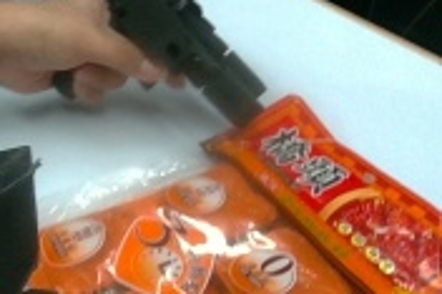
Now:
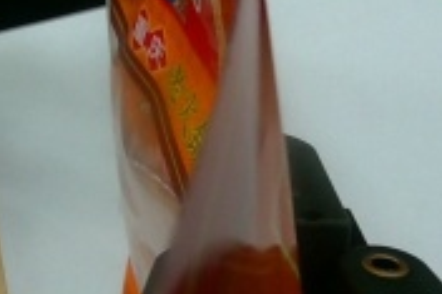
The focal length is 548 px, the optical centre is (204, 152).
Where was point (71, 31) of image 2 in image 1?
out of view
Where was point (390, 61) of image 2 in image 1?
[240, 48]
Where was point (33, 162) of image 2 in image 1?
out of view
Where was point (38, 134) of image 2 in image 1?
out of view
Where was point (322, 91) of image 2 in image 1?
hidden
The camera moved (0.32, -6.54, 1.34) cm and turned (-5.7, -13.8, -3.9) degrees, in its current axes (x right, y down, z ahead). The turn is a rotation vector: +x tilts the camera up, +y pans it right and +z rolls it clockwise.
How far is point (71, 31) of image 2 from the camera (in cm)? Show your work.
Same point in image 1: out of view, so can't triangulate
Estimated depth ~ 55.2 cm
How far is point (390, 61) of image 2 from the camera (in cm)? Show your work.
Same point in image 1: (240, 48)
Lens distortion: small
Without the rotation = (240, 48) rotated by (5.7, 13.8, 3.9) degrees = (390, -9)
Shift in y = -9 - 61 = -70 px
Pixels from centre = -9 - 152 = -161 px
Depth = (focal length * move down - pixels from centre * move ahead) / shift = (548 * (-6.54) - (-161) * 1.34) / (-70) = (-3583.92 - (-215.74)) / (-70) = -3368.18 / (-70) = 48.1 cm
